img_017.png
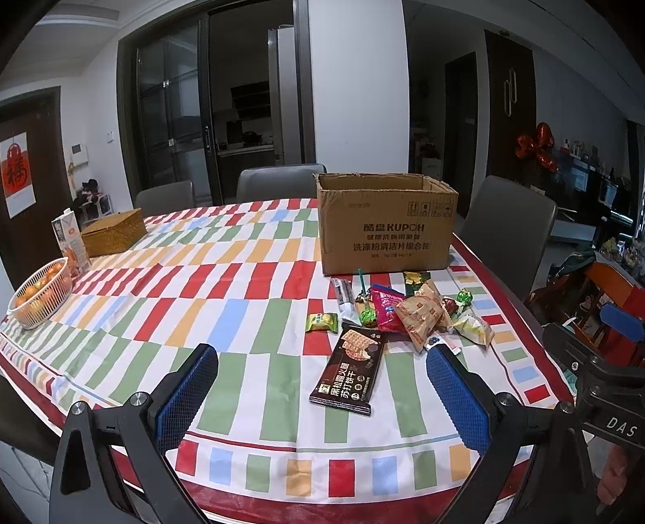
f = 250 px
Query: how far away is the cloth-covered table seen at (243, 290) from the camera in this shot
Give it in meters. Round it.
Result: 0.41 m
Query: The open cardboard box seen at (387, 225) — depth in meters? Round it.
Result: 0.39 m
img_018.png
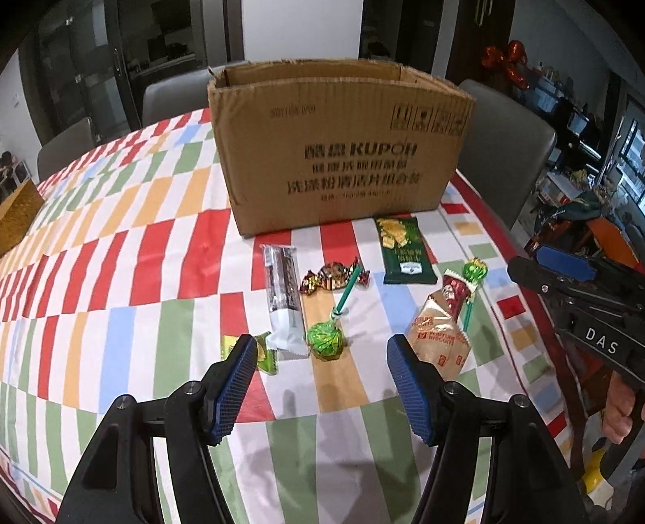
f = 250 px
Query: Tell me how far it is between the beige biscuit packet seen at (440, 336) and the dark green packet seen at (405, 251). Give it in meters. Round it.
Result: 0.10 m
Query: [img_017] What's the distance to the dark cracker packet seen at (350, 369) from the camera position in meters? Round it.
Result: 0.25 m
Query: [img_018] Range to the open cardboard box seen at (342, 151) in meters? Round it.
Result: 0.19 m
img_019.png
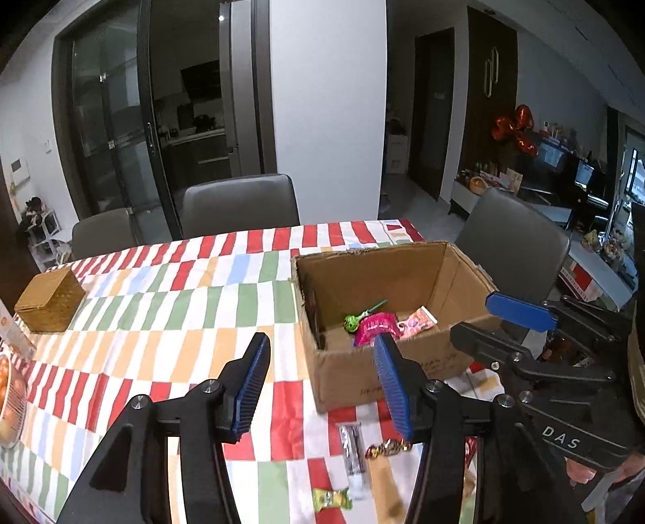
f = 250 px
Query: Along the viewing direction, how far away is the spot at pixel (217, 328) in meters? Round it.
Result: 0.40 m
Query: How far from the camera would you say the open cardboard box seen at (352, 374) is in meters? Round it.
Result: 0.22 m
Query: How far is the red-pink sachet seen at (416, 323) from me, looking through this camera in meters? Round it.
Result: 0.37 m
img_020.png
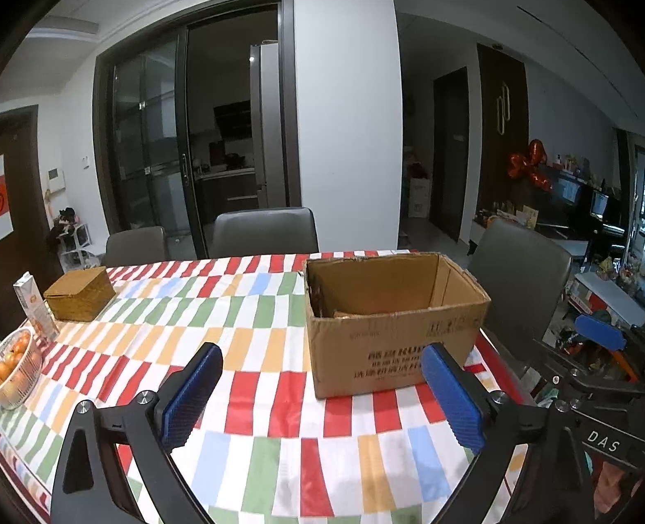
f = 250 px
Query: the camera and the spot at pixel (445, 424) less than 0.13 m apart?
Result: No
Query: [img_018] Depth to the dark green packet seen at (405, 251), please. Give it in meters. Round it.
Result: 0.23 m
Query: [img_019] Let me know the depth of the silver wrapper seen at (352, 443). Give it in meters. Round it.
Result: 0.24 m
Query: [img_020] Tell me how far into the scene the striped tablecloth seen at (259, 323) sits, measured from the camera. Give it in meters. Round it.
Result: 0.48 m
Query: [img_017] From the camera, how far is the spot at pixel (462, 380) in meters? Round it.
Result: 0.07 m
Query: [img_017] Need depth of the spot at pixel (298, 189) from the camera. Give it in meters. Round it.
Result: 0.96 m
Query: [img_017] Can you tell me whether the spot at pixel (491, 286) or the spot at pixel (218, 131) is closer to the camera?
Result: The spot at pixel (491, 286)
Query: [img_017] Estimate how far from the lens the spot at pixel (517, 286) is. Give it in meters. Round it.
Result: 0.65 m
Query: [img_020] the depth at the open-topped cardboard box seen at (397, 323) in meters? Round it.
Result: 0.26 m
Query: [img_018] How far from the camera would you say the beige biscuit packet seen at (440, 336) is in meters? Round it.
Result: 0.15 m
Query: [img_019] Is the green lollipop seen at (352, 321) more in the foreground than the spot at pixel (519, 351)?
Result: No
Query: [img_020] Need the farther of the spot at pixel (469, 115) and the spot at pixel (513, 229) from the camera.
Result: The spot at pixel (469, 115)
